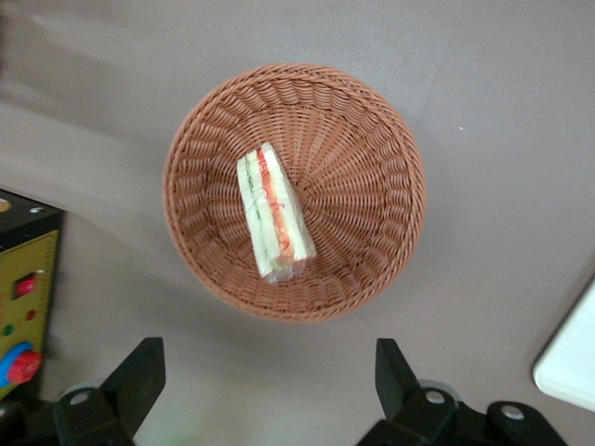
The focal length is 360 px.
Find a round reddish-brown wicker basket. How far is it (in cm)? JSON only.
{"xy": [372, 139], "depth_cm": 41.5}
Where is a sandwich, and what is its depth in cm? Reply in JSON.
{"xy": [271, 216], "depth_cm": 36.7}
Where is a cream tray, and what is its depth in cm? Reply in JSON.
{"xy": [569, 367], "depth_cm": 49.2}
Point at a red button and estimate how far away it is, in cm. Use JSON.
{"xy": [31, 314], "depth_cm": 47.1}
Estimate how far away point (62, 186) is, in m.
0.466
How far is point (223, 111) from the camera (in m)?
0.394
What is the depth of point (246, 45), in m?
0.406
